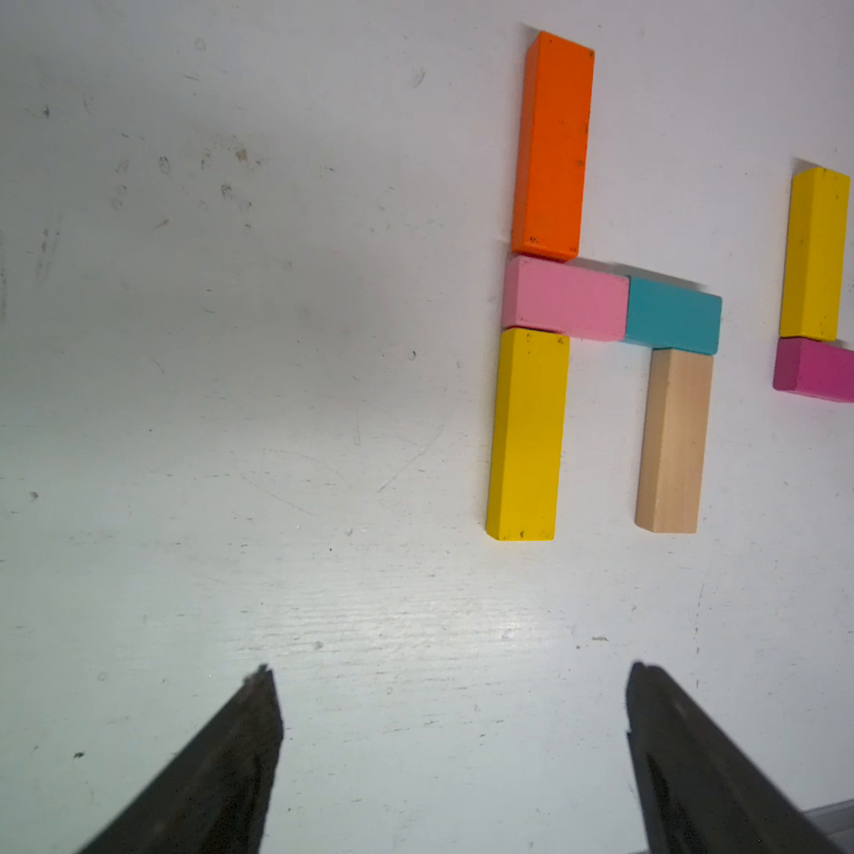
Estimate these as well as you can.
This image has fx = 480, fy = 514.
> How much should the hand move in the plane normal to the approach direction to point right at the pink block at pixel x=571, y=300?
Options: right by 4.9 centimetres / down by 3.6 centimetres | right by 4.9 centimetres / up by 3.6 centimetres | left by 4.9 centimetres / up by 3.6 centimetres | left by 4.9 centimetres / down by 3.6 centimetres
right by 4.9 centimetres / up by 3.6 centimetres
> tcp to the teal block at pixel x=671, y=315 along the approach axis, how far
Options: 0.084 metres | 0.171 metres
0.171 metres
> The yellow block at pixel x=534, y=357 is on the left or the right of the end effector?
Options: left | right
right
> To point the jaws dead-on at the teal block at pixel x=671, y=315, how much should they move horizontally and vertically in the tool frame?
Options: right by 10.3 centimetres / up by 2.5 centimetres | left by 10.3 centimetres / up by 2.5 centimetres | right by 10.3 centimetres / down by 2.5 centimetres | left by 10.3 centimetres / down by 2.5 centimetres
right by 10.3 centimetres / up by 2.5 centimetres
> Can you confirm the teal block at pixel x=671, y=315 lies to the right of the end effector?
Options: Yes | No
Yes
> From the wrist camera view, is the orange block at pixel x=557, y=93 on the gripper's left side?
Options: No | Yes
No
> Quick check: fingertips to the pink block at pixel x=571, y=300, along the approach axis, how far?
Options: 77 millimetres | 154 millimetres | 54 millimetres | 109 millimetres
154 millimetres
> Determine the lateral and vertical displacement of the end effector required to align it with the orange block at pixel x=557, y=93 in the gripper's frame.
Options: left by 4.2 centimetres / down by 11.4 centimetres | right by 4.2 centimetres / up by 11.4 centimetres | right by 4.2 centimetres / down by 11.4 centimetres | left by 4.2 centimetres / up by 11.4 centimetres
right by 4.2 centimetres / up by 11.4 centimetres
